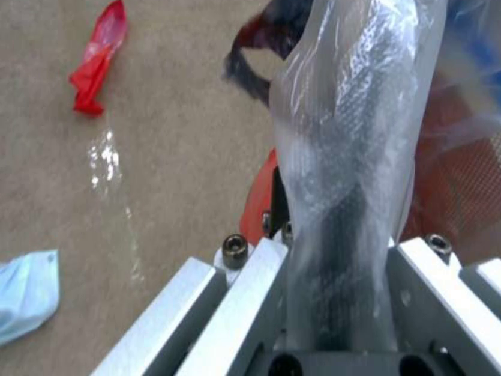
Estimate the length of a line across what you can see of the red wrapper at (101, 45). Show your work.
True size ≈ 21.8 cm
Edges: (80, 112), (116, 0)
Size in the image = sqrt((116 - 80)^2 + (112 - 0)^2) = 118 px
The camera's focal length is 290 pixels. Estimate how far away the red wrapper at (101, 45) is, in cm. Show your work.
Depth = focal length * true size / size in the image = 290 * 21.8 / 118 = 53.6 cm
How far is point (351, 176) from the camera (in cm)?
9.1
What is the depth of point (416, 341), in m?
0.08
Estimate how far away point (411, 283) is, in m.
0.08
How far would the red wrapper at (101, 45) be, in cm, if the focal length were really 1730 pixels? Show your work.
Depth = focal length * true size / size in the image = 1730 * 21.8 / 118 = 319.6 cm
